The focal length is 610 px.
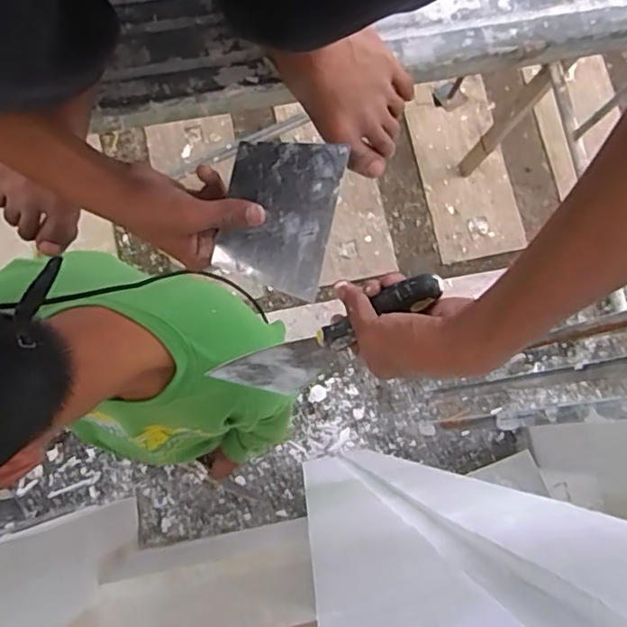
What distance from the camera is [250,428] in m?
0.78

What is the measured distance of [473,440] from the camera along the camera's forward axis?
212.0 centimetres

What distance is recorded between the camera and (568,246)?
0.30 meters

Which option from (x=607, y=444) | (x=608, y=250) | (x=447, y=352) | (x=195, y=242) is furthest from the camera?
(x=607, y=444)

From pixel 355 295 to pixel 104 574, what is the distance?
56.47 inches

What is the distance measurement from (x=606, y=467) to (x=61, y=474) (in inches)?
69.23

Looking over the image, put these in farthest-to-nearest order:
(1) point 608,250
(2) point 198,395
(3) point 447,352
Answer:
(2) point 198,395 > (3) point 447,352 > (1) point 608,250

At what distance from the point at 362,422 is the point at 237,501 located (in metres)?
0.50

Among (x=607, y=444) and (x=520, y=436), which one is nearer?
(x=607, y=444)

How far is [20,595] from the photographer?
3.973 feet

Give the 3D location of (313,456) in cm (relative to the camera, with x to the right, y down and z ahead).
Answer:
(-0.2, 48.2, 205.0)

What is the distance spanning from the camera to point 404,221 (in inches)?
113.99

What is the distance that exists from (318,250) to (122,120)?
239mm

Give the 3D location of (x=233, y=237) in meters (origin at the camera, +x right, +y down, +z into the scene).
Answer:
(-0.064, -0.061, 0.486)

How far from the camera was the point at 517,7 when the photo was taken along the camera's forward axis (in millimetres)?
596

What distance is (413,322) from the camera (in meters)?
0.40

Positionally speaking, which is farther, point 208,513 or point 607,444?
point 208,513

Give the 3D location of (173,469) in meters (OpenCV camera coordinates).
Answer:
(-0.478, 0.533, 2.071)

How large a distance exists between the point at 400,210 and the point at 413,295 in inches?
100.66

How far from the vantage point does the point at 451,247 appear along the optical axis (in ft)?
9.32

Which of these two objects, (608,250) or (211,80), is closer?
(608,250)

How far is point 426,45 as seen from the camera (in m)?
0.58

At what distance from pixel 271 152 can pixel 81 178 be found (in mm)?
145
